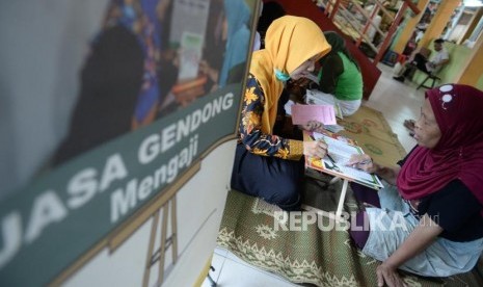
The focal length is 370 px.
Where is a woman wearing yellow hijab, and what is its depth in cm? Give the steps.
Pixel: (259, 113)
Endpoints: (265, 199), (290, 16)
Apparent span = √((290 − 265)² + (199 − 16)²) = 185 px
True span ≈ 79.9 cm
Distance = focal length × true span / apparent span = 370 × 79.9 / 185 = 159.8 cm
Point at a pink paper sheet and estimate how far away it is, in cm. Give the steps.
Pixel: (313, 114)
Endpoints: (292, 113), (334, 114)
Apparent span = √((334 − 292)² + (114 − 113)²) = 42 px
True span ≈ 21.9 cm
Distance = focal length × true span / apparent span = 370 × 21.9 / 42 = 192.9 cm
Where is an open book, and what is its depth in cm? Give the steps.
Pixel: (340, 161)
Endpoints: (303, 135), (381, 187)
Apparent span = √((381 − 303)² + (187 − 135)²) = 94 px
True span ≈ 38.7 cm
Distance = focal length × true span / apparent span = 370 × 38.7 / 94 = 152.3 cm
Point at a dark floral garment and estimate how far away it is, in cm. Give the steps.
Pixel: (256, 127)
Endpoints: (246, 81), (283, 158)
Apparent span = √((283 − 246)² + (158 − 81)²) = 85 px
True span ≈ 35.7 cm
Distance = focal length × true span / apparent span = 370 × 35.7 / 85 = 155.4 cm
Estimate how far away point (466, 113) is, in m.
1.32
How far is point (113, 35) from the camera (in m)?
0.58
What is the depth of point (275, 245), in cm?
159.7
